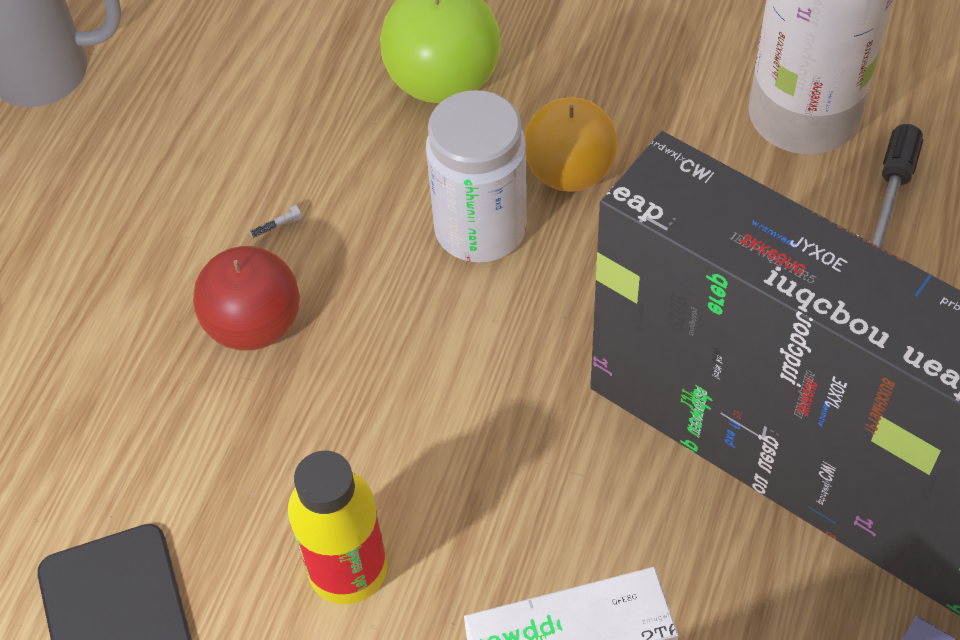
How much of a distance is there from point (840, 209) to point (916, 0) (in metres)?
0.199

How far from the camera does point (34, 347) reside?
3.198ft

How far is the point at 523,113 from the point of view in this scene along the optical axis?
1062 mm

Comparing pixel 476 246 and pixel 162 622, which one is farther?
pixel 476 246

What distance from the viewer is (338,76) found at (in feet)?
3.564

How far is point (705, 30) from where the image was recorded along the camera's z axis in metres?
1.097

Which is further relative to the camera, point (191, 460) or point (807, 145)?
point (807, 145)

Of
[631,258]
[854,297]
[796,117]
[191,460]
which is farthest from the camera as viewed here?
[796,117]

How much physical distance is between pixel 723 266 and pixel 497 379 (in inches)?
9.05

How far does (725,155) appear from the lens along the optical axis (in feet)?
3.402

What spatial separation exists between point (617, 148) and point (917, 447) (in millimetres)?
329

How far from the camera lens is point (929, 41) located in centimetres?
108.4

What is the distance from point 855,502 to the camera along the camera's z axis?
2.754 ft

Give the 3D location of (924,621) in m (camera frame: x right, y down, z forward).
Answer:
(0.242, 0.164, 0.840)

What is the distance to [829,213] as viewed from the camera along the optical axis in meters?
1.008

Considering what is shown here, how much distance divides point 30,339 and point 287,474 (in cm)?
19.6

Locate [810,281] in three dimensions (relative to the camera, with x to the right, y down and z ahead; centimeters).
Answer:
(16.1, -1.9, 75.1)
